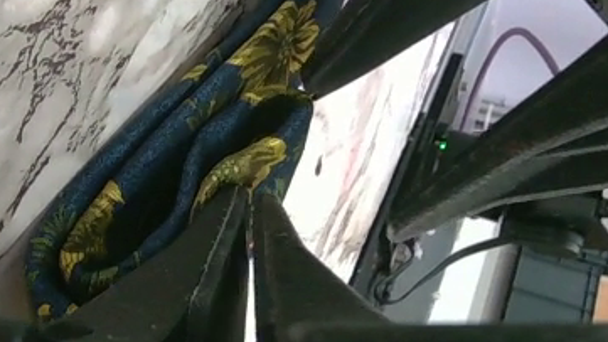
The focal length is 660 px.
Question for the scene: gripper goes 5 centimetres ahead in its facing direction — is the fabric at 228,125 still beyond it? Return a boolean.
false
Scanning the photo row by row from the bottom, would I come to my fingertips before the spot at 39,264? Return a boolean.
false
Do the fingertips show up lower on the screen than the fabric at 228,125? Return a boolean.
true
